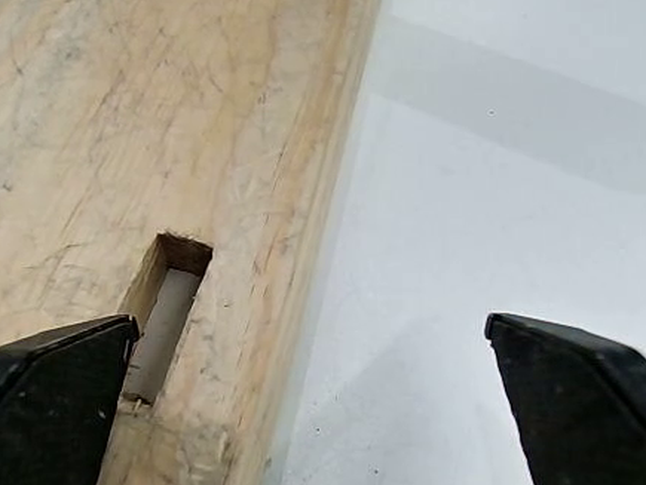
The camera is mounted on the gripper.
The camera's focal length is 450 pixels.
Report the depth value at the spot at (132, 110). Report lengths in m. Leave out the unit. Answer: 0.129
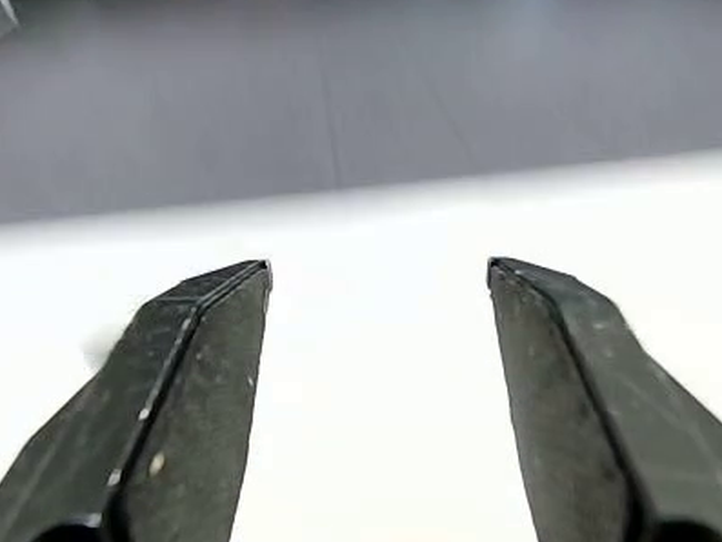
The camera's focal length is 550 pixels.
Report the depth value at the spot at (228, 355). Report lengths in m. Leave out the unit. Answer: 0.079
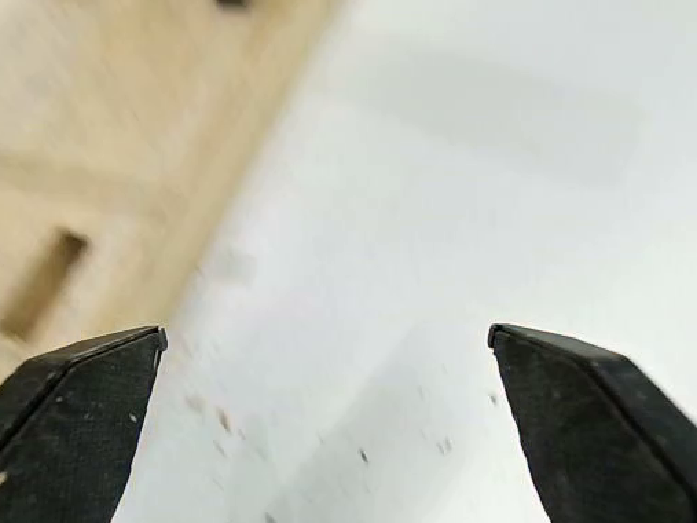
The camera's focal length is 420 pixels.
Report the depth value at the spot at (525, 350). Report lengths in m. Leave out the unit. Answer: 0.086
